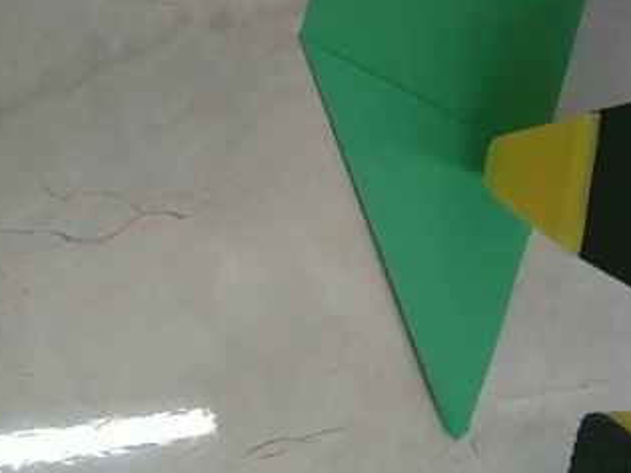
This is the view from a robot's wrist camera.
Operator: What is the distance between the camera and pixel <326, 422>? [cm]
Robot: 22.6 cm
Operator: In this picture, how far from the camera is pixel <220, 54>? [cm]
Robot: 18.8 cm
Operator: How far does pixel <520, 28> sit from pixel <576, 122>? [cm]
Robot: 6.9 cm
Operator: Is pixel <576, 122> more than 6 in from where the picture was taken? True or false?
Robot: True
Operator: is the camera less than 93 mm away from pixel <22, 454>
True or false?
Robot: False
